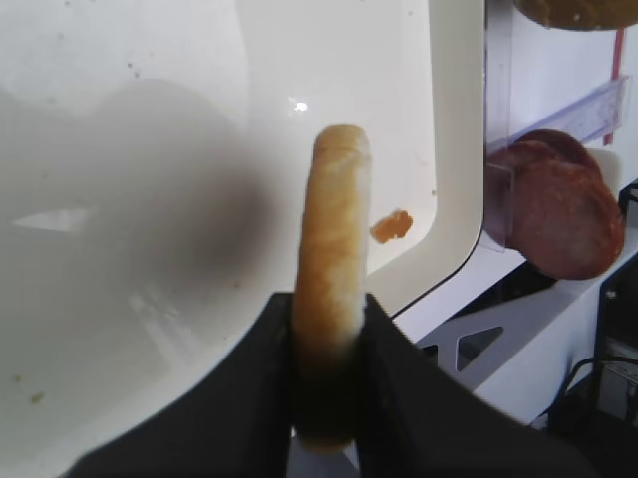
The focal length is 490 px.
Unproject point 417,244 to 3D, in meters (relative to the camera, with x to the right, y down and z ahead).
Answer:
(0.054, 0.016, 0.272)

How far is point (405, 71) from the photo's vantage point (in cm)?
22.6

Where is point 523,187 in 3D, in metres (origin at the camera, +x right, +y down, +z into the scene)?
(0.104, -0.015, 0.251)

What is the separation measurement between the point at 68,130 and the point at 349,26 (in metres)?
0.114

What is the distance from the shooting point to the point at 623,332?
402 millimetres

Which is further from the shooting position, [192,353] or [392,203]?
[392,203]

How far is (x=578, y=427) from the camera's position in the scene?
1.508 ft

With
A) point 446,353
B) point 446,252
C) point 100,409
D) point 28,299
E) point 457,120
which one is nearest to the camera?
point 28,299

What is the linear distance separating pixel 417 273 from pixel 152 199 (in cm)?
14.5

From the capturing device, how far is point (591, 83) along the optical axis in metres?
0.335

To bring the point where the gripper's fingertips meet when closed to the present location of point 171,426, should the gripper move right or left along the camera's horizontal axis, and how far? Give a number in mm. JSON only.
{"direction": "left", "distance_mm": 20}

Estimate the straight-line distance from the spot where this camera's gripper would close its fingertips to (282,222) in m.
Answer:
0.094

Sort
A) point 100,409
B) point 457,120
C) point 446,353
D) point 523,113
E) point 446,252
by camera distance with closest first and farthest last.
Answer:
point 100,409
point 457,120
point 446,252
point 523,113
point 446,353

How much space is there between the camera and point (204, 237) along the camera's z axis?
0.189 meters

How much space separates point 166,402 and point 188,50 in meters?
0.139

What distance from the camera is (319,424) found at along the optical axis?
0.102m

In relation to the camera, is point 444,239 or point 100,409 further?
point 444,239

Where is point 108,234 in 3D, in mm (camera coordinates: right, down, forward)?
(-72, 6, 166)

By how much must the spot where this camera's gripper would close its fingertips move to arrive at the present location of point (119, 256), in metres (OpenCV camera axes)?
(-0.071, -0.014, 0.050)

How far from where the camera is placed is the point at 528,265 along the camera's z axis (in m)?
0.385

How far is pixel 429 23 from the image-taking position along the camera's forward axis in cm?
22.5

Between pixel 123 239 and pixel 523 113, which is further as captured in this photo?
pixel 523 113

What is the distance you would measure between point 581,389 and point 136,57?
46.6 cm

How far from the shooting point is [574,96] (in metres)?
0.327

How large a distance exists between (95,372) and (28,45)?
113mm

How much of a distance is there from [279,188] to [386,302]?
8.4cm

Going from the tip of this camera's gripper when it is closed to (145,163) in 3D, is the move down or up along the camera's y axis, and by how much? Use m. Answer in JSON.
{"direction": "up", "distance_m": 0.046}
